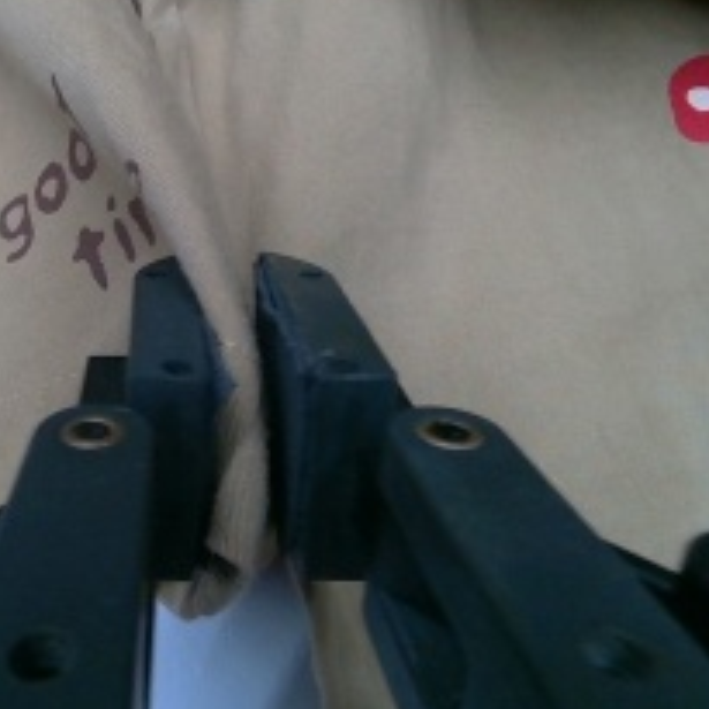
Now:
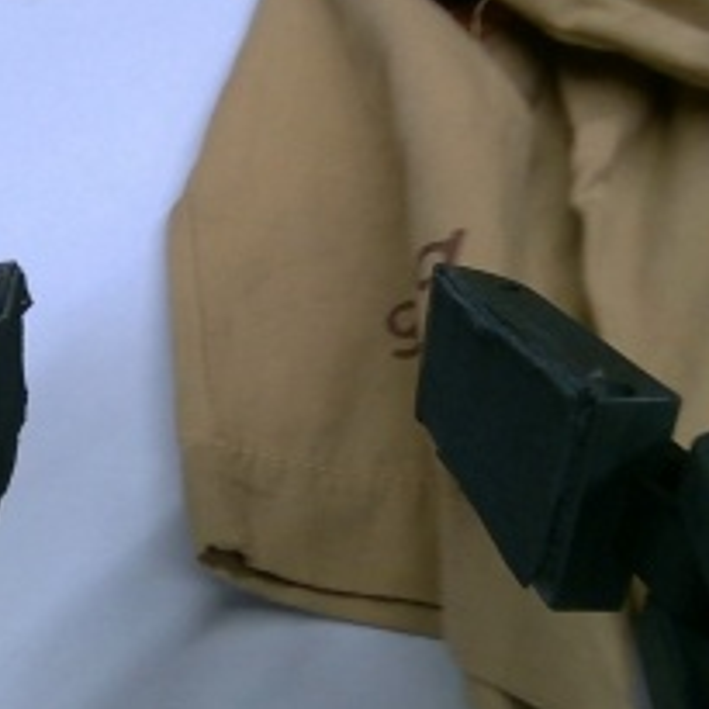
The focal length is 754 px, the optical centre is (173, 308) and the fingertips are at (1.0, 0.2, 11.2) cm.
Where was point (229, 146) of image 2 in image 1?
out of view
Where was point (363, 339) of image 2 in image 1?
out of view
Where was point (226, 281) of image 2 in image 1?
out of view
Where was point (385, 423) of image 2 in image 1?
[6, 337]
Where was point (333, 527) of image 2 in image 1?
out of view
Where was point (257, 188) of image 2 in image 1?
out of view
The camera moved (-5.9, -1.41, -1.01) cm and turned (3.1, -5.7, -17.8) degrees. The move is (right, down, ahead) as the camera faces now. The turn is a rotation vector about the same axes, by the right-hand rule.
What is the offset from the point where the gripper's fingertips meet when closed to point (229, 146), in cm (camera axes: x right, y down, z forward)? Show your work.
Same point in image 1: out of view, so can't triangulate
Depth ≈ 18.7 cm
Right of the camera = (x - centre x) * depth / focal length = (229 - 173) * 18.7 / 754 = 1.4 cm
Down from the camera = (y - centre y) * depth / focal length = (146 - 308) * 18.7 / 754 = -4.0 cm
From the fingertips = (right, down, depth) - fingertips = (1.4, -4.0, 18.7) - (1.0, 0.2, 11.2) = (0.4, -4.2, 7.5) cm
Between the fingers? no
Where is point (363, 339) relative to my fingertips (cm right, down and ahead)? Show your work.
Same point in image 1: out of view, so can't triangulate
Depth ≈ 15.3 cm
Right of the camera = (x - centre x) * depth / focal length = (363 - 173) * 15.3 / 754 = 3.9 cm
Down from the camera = (y - centre y) * depth / focal length = (339 - 308) * 15.3 / 754 = 0.6 cm
From the fingertips = (right, down, depth) - fingertips = (3.9, 0.6, 15.3) - (1.0, 0.2, 11.2) = (2.9, 0.4, 4.1) cm
Between the fingers? no
